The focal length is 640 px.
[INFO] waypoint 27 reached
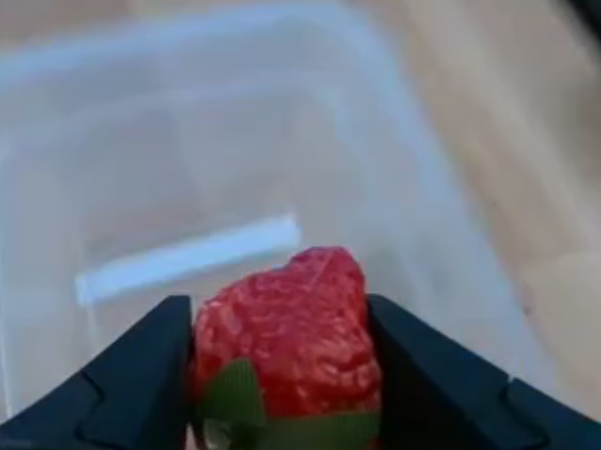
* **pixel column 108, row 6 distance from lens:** 28.1 centimeters
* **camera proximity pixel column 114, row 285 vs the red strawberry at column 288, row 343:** the red strawberry at column 288, row 343
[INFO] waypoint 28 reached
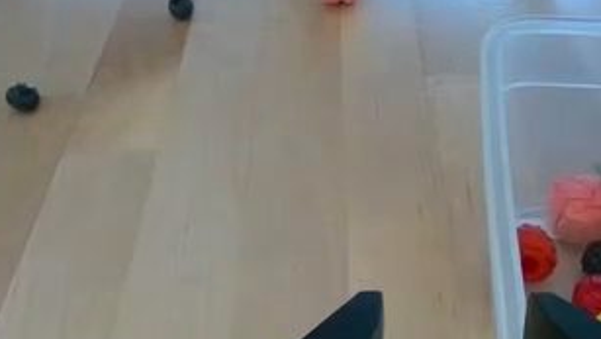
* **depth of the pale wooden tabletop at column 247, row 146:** 34.2 centimeters
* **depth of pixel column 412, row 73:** 37.9 centimeters
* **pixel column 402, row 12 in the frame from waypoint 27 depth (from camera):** 29.6 centimeters
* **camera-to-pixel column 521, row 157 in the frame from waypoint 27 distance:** 27.7 centimeters
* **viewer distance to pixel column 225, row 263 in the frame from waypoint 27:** 23.8 centimeters
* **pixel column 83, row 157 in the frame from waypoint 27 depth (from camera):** 25.2 centimeters
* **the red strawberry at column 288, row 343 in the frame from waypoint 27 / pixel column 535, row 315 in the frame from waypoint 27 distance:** 18.3 centimeters
